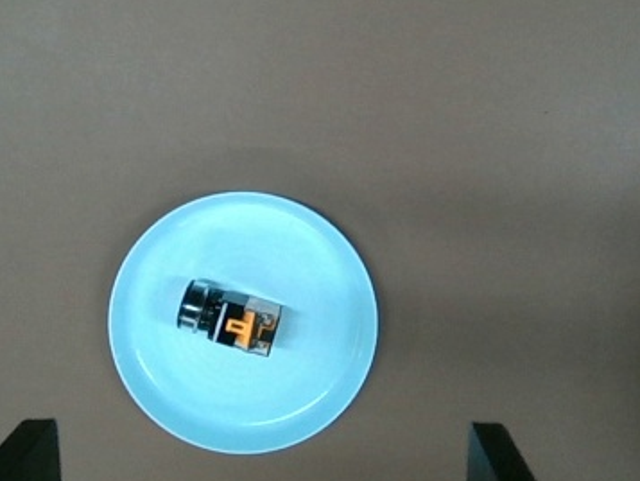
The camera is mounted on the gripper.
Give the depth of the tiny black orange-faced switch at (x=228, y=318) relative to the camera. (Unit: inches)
roughly 18.3 in
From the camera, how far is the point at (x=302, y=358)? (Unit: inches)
roughly 19.9 in
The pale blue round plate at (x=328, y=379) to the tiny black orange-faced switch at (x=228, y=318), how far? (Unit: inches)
roughly 3.6 in
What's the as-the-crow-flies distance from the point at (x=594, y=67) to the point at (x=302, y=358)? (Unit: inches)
roughly 11.4 in
